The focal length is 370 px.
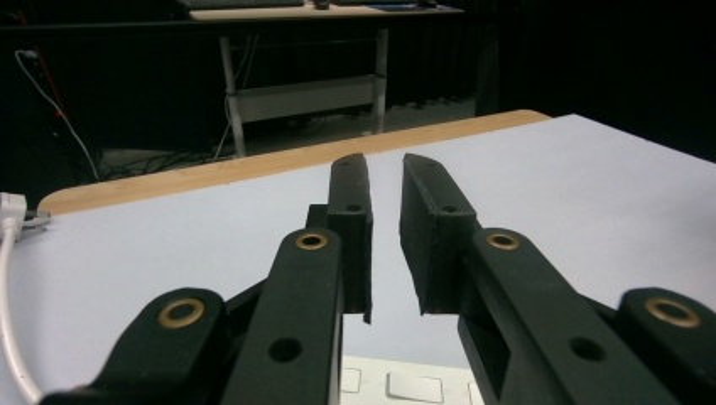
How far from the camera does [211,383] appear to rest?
0.055 metres

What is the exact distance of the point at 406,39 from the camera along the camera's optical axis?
8.228ft

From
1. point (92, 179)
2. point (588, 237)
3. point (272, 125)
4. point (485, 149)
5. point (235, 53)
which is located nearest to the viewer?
point (588, 237)

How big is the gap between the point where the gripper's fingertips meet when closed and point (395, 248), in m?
0.229

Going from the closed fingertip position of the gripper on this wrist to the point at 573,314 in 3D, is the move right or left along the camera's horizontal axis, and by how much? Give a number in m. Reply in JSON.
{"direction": "right", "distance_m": 0.023}

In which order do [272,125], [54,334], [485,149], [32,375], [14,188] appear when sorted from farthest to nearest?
[272,125], [14,188], [485,149], [54,334], [32,375]

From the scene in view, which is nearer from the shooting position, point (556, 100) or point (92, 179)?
point (556, 100)

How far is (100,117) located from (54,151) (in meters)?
0.643

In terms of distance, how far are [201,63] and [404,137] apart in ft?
5.147

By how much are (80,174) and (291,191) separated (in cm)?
151.8

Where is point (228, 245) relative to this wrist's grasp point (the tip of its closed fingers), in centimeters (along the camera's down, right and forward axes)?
(3.7, -12.8, 22.3)

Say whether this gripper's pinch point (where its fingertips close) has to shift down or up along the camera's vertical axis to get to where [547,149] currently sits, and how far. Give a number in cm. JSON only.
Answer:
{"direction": "up", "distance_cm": 8.0}

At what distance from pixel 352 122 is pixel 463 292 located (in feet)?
8.026

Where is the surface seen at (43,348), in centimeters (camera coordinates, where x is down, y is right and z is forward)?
(9.7, -20.9, 24.1)

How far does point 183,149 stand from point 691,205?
2.052 metres

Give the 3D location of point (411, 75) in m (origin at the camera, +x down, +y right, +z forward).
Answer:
(-0.929, 0.385, 2.660)

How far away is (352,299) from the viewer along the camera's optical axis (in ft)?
0.289

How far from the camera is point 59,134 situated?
62.81 inches

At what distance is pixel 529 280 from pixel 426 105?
292.4 centimetres

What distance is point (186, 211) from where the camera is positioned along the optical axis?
15.03 inches

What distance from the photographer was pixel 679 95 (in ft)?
3.115

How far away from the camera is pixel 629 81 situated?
3.553ft

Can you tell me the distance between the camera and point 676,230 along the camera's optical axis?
0.367m

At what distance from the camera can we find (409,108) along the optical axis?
2813 mm

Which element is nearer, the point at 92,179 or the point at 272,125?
the point at 92,179

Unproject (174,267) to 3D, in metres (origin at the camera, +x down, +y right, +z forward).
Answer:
(0.055, -0.155, 0.309)

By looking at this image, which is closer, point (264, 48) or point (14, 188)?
point (14, 188)
